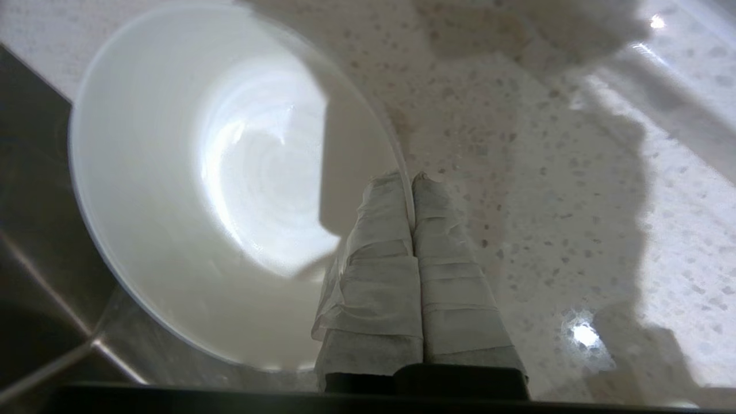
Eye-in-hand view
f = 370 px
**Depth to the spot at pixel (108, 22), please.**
It's roughly 17.6 cm from the lens.

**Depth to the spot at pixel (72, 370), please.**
It's roughly 48.9 cm from the lens.

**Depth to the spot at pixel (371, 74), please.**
It's roughly 14.5 cm from the lens.

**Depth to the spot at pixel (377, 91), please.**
It's roughly 14.6 cm from the lens.

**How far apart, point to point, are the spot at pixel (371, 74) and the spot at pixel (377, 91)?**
Just about 0.7 cm.

